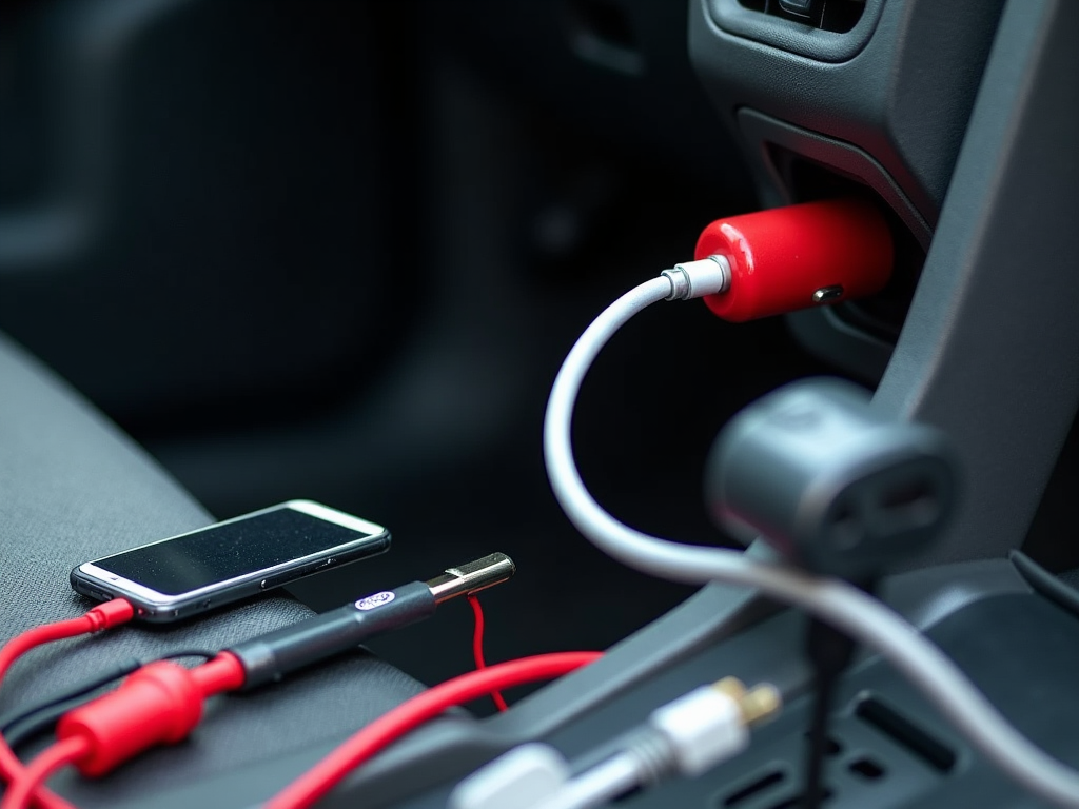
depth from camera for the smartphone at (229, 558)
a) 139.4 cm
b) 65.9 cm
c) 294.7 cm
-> b
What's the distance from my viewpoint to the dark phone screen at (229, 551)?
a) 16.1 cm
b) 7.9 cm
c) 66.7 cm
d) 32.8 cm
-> c
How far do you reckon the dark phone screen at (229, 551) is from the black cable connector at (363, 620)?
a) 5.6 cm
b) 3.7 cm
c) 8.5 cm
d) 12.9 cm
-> c
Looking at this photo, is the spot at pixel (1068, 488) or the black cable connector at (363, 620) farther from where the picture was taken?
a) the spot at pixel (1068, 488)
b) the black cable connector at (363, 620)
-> a
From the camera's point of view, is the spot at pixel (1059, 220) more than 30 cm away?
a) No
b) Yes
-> b
